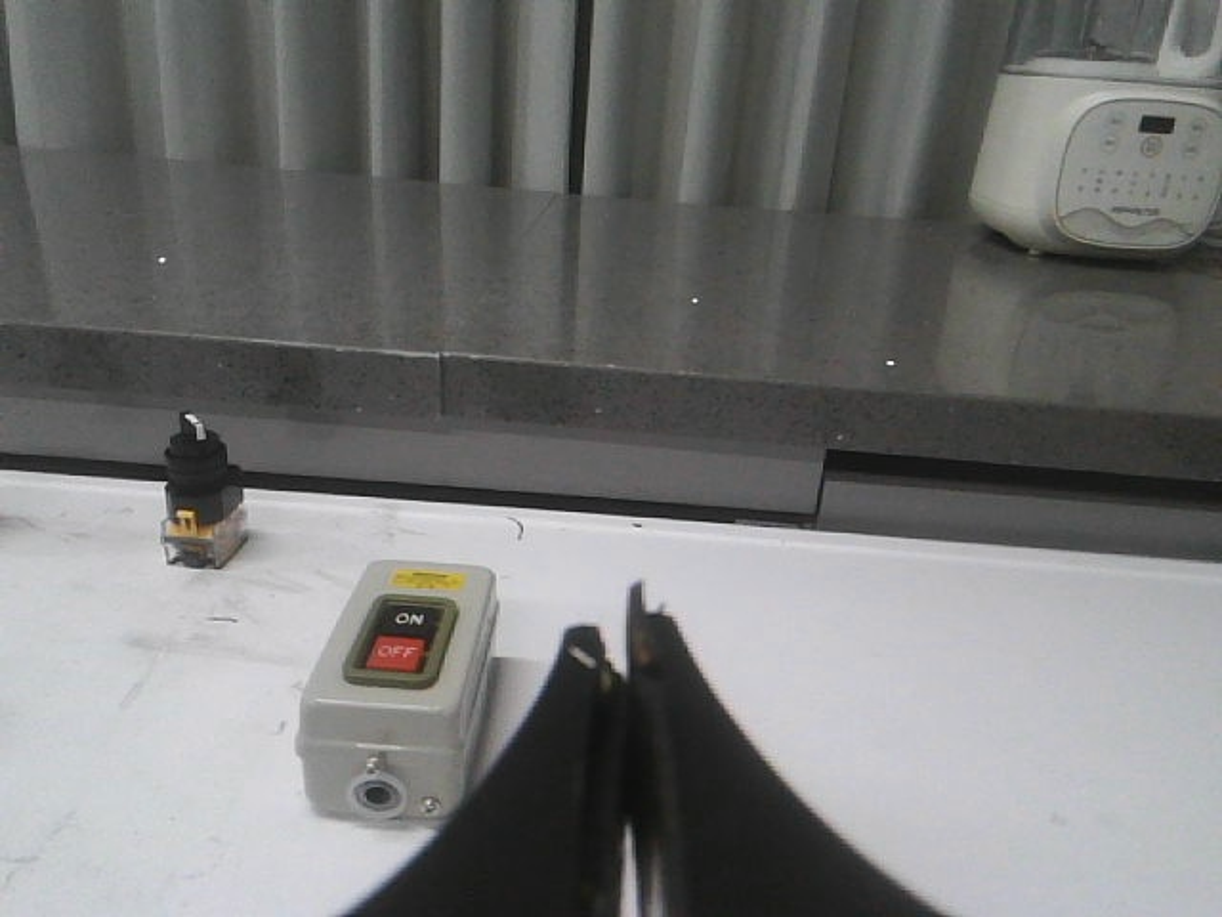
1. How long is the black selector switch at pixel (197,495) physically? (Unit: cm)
Estimated 7.3 cm.
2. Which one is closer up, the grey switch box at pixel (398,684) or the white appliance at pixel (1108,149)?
The grey switch box is in front.
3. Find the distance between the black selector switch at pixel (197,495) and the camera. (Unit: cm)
The camera is 46.4 cm from the black selector switch at pixel (197,495).
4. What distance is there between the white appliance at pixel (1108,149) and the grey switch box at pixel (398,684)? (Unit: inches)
Approximately 31.1 in.
